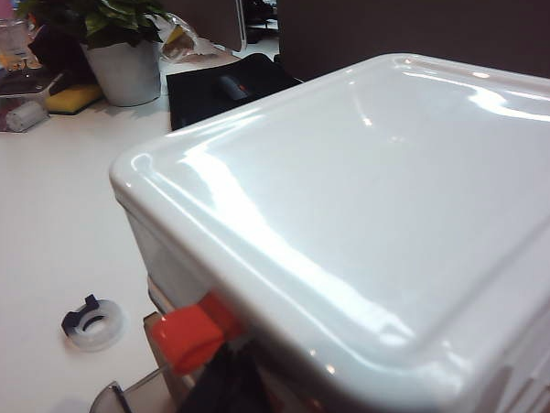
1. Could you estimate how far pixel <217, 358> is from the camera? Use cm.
9.0
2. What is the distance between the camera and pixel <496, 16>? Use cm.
46.2
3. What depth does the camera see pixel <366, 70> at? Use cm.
20.3
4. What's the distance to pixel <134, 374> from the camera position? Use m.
0.359
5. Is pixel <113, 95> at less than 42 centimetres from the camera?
no
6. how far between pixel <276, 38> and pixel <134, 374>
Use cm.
108.1
